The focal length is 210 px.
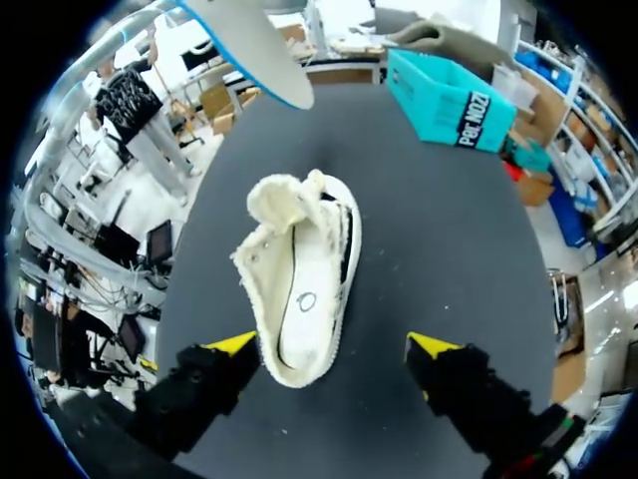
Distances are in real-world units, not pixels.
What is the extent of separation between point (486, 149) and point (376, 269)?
0.42m

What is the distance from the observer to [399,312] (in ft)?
0.78

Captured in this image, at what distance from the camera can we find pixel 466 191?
0.31m

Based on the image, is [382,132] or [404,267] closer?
[404,267]

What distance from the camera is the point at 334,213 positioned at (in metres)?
0.22

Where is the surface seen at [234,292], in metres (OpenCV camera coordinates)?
(-0.137, 0.053, 0.269)

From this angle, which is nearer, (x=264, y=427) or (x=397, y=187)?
(x=264, y=427)

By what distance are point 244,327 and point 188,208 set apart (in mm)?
1648

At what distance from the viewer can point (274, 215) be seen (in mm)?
182

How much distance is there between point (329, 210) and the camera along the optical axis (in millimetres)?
213

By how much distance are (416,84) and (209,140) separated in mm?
2376

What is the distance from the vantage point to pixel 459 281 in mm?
245

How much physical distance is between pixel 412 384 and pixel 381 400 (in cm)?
4.1

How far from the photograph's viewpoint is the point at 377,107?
44.1 cm

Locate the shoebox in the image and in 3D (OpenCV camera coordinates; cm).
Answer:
[449,100], at (21.4, -28.4, 25.8)

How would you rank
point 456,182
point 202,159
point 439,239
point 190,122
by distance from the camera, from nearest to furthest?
point 439,239, point 456,182, point 202,159, point 190,122

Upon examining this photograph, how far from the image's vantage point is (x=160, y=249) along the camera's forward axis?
824 millimetres

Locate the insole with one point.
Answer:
(250, 41)

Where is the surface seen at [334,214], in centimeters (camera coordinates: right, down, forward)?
(0.2, -4.3, 21.5)
